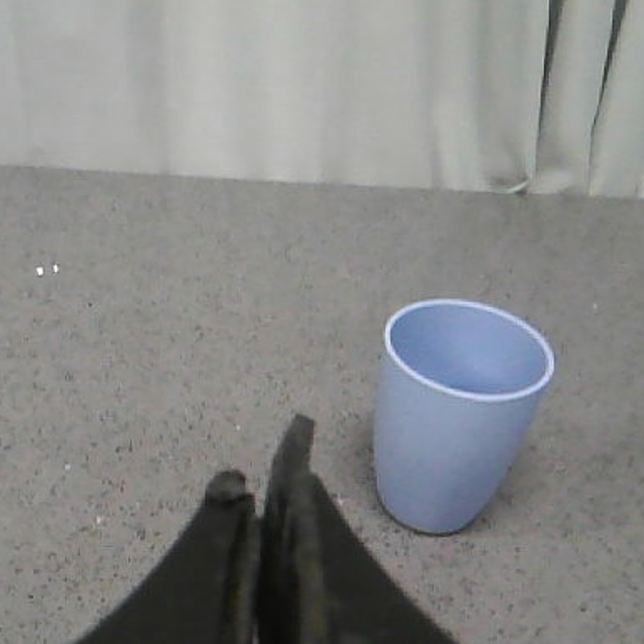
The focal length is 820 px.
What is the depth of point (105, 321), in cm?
56.2
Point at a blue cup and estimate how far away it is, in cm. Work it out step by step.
Pixel: (467, 369)
Edge pixels: (392, 515), (490, 305)
Size in pixels = √((490 − 392)² + (515 − 305)²) = 232 px
Actual size ≈ 11.9 cm
Depth = focal length × actual size ÷ size in pixels = 820 × 11.9 ÷ 232 = 42.1 cm
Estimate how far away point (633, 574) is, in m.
0.416
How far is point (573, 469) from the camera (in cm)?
47.6
